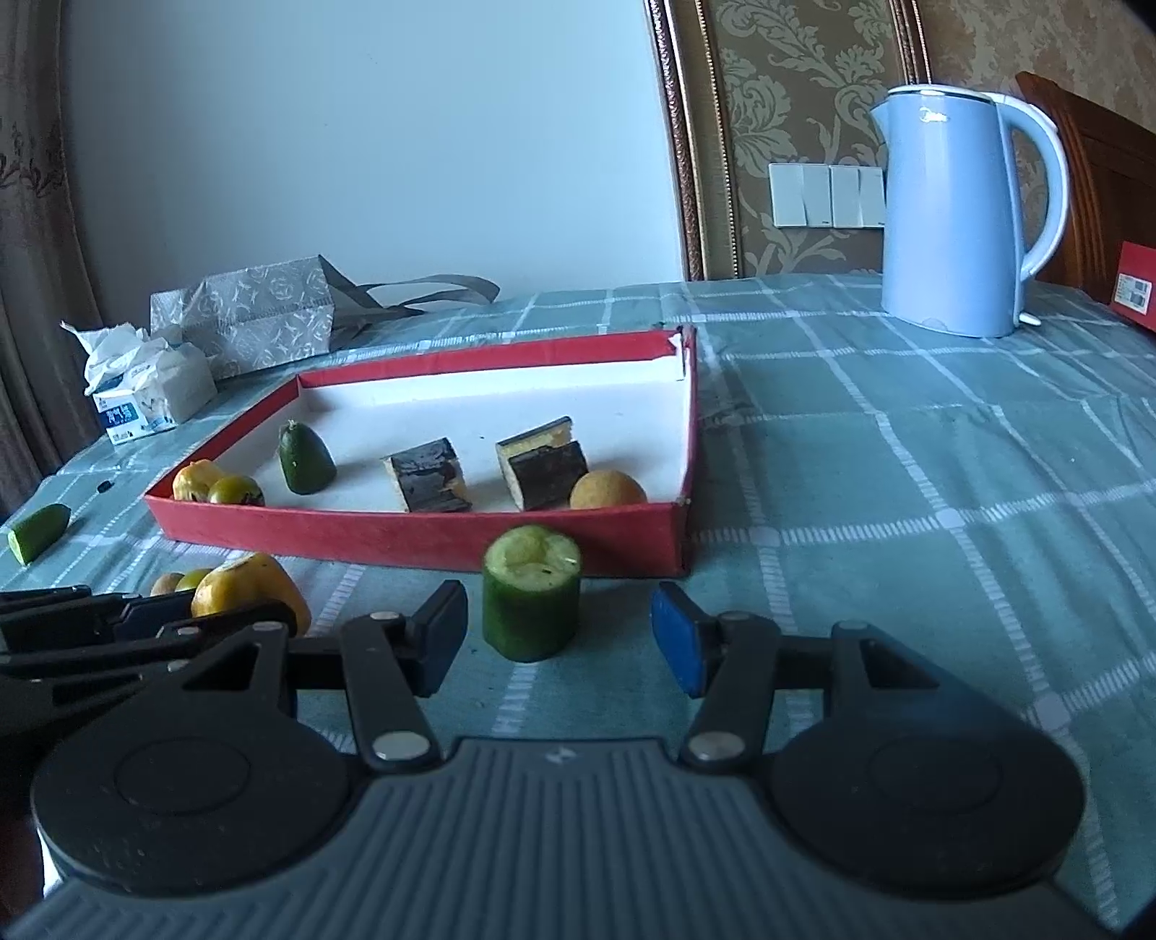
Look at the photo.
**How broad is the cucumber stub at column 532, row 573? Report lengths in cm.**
2.9 centimeters

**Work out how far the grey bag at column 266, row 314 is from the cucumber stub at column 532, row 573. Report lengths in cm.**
56.3 centimeters

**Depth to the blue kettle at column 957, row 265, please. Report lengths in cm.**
35.6 centimeters

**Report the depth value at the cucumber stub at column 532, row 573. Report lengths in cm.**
15.2 centimeters

